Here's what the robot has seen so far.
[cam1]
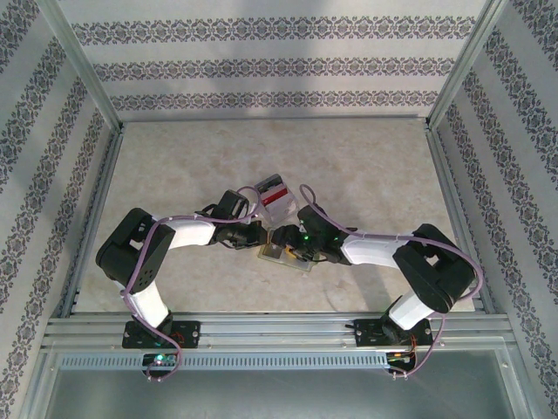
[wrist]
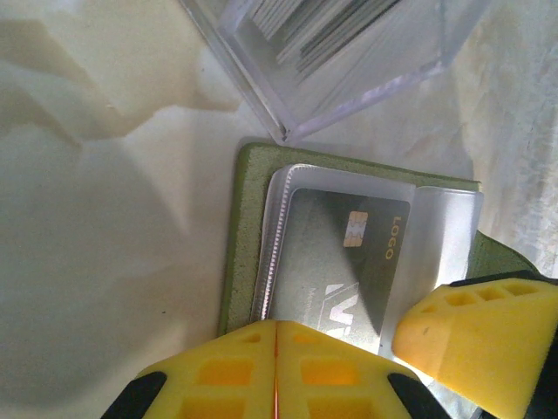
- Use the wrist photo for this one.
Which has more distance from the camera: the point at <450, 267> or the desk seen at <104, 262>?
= point at <450, 267>
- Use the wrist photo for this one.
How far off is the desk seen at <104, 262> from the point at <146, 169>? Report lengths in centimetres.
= 2.0
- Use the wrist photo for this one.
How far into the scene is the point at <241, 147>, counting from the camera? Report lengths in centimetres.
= 8.3
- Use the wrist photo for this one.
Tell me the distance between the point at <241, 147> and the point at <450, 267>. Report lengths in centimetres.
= 12.7
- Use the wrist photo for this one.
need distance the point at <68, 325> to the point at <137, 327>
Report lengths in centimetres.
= 1.4
